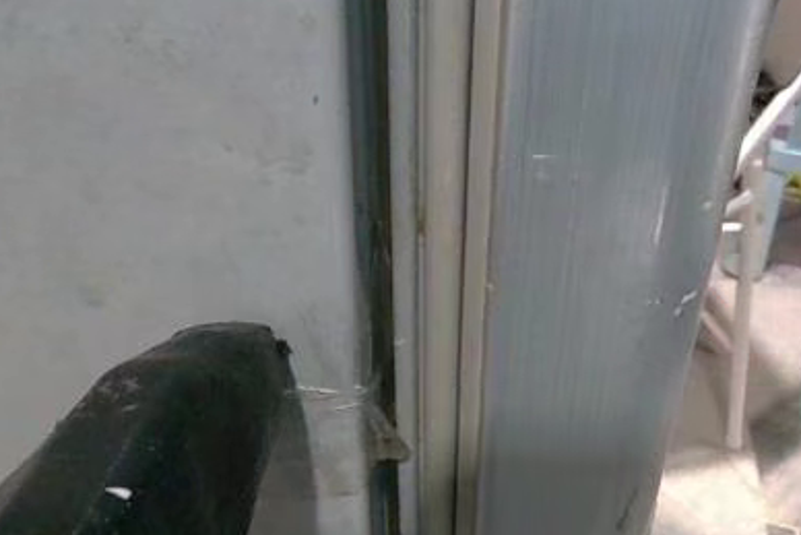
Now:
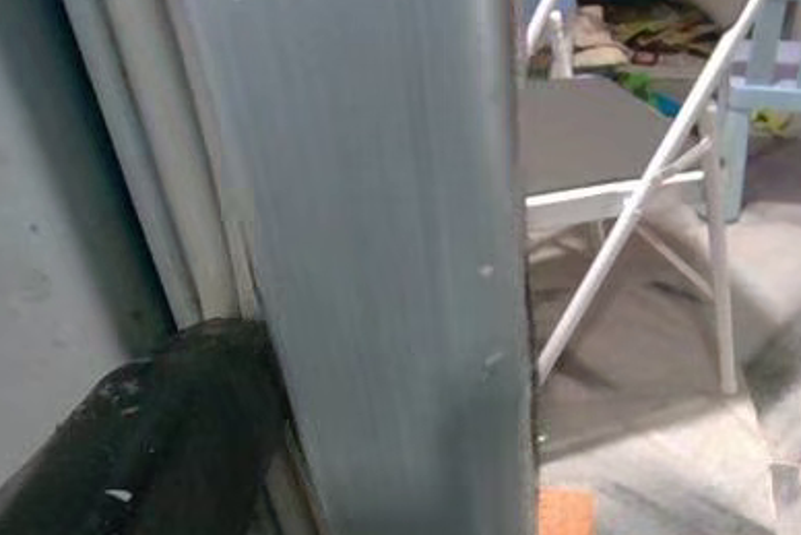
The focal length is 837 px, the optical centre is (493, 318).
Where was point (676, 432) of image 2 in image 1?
[676, 479]
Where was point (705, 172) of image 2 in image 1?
[742, 225]
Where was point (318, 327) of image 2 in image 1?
[562, 243]
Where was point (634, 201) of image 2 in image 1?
hidden
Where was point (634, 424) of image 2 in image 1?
hidden
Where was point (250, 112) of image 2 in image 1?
[569, 24]
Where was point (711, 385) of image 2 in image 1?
[717, 437]
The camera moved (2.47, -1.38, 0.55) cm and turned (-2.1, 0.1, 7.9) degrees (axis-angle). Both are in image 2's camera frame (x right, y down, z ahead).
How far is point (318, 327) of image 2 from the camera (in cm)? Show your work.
In image 1: (562, 243)
Lens distortion: small
Without the rotation = (562, 243) rotated by (2.1, -0.1, -7.9) degrees = (548, 203)
Shift in x = 548 - 318 = 230 px
Pixels from centre = 548 - 493 = 55 px
Depth = (focal length · move right - pixels from centre · move ahead) / shift = (837 · 2.47 - 55 · 0.55) / 230 = (2067.39 - 30.25) / 230 = 2037.14 / 230 = 8.9 cm
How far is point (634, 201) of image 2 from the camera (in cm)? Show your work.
In image 1: hidden, so can't triangulate
Depth ≈ 95.5 cm
